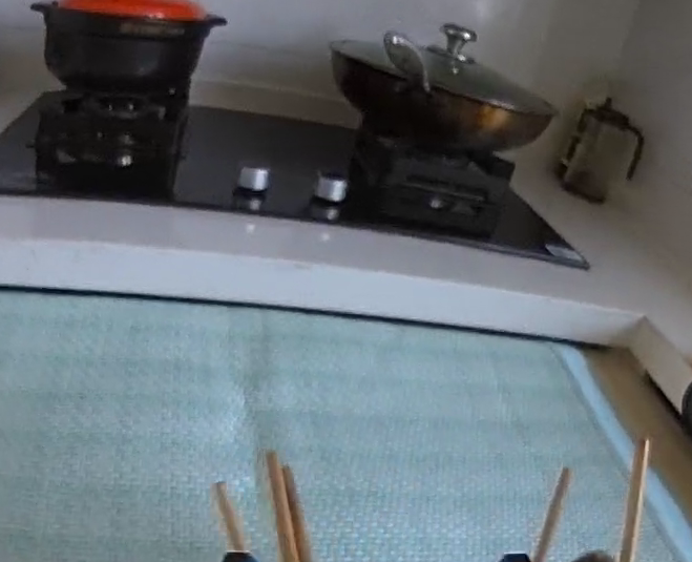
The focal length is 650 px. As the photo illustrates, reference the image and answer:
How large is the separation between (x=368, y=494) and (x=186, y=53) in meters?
0.58

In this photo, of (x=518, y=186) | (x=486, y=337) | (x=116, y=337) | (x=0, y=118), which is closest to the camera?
(x=116, y=337)

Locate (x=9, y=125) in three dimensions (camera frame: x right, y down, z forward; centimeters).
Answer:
(-44.7, -22.7, 77.7)

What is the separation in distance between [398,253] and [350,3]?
0.58 metres

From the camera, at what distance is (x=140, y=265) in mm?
568

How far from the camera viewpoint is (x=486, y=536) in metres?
0.43

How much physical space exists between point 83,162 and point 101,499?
1.495ft

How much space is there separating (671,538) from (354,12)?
927mm

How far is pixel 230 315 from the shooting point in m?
0.59

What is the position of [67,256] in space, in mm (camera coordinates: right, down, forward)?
(-249, -29, 549)

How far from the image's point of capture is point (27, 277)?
1.790 ft

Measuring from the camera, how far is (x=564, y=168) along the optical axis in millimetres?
1163

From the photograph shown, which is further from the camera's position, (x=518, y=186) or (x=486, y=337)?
(x=518, y=186)

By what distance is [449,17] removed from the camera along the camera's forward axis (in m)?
1.08

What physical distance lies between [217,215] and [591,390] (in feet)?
1.39

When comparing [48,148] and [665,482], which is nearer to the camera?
[665,482]

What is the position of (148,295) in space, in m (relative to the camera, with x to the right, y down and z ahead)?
(-0.184, 0.010, 0.589)

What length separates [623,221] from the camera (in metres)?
1.06

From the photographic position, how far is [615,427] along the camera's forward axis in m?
0.59

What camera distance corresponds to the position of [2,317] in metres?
0.51

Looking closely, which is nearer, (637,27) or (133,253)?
(133,253)

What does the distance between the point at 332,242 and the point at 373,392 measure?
18.1cm

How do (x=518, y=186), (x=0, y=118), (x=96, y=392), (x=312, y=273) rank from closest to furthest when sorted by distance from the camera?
(x=96, y=392)
(x=312, y=273)
(x=0, y=118)
(x=518, y=186)
